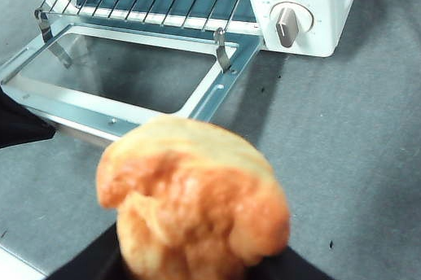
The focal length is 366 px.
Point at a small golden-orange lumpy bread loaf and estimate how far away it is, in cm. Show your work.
Pixel: (191, 207)
Opposite edges: (116, 220), (289, 220)
Size in the image = 289 − 116 = 173 px
Physical size ≈ 3.8 cm
Distance = focal length × physical size / size in the image = 366 × 3.8 / 173 = 8.0 cm
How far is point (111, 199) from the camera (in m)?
0.082
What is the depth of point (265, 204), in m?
0.076
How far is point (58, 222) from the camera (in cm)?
40.0
